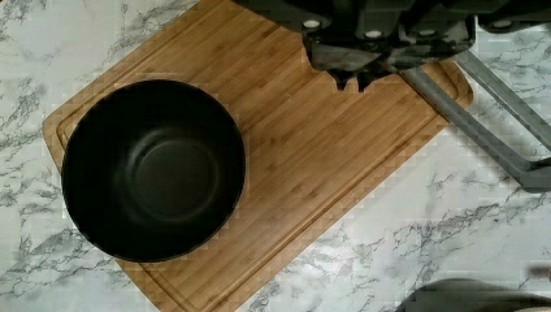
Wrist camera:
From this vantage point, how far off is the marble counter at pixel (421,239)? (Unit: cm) 43.0 centimetres
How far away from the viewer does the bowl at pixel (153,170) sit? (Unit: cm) 43.2 centimetres
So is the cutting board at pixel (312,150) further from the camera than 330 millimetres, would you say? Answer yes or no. Yes
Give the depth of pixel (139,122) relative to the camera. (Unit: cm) 42.4 centimetres
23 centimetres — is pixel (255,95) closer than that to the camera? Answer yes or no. No
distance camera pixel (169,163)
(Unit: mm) 434 millimetres
